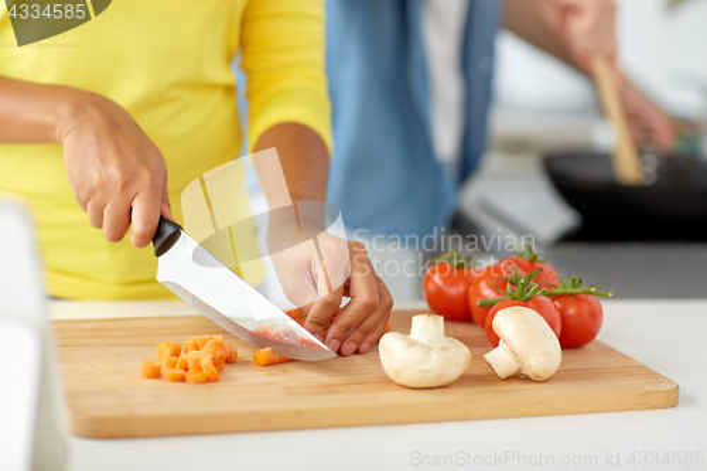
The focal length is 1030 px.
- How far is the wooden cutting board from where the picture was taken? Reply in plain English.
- It's about 66.0cm away.
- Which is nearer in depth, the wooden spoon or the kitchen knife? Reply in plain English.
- Looks like the kitchen knife.
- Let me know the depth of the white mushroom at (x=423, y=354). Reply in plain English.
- It's about 64.2cm away.
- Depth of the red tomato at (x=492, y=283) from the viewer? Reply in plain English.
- The depth is 75.7cm.
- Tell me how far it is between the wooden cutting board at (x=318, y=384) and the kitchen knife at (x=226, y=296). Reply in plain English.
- That's roughly 10.5cm.
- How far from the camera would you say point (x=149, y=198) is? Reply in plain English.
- I'd estimate 71.2cm.
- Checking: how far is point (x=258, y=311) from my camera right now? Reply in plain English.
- It's about 71.2cm away.
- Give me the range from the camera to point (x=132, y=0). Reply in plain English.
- 82.6cm or so.
